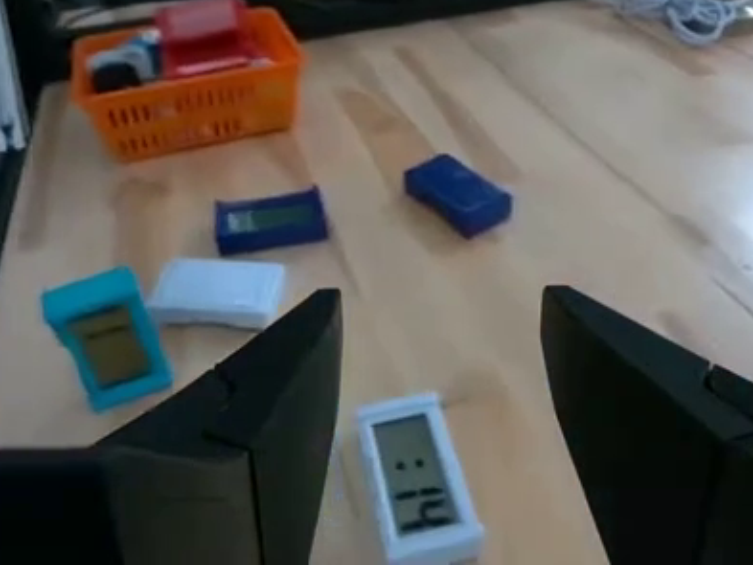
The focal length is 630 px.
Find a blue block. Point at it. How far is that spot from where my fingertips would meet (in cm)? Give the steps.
Where the fingertips would meet: pixel (457, 324), depth ≈ 10.9 cm
Blue block: pixel (445, 184), depth ≈ 37.3 cm
Ahead = object depth - fingertip depth = 37.3 - 10.9 = 26.4 cm
Right of the fingertips ≈ 1.8 cm
Down from the fingertips ≈ -3.8 cm
Straight-line distance = √(ahead² + right² + down²) = √(26.4² + 1.8² + (-3.8)²) = 26.7 cm
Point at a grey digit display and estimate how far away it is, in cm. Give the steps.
Pixel: (414, 477)
Edge pixels: (400, 420), (428, 528)
Size in pixels = √((428 - 400)² + (528 - 420)²) = 112 px
Real size ≈ 4.3 cm
Depth = focal length · real size / size in pixels = 630 · 4.3 / 112 = 24.2 cm
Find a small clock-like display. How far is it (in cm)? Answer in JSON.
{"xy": [104, 332], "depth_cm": 25.1}
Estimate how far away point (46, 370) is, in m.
0.292
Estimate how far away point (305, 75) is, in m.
0.534
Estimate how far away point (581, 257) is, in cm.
34.4
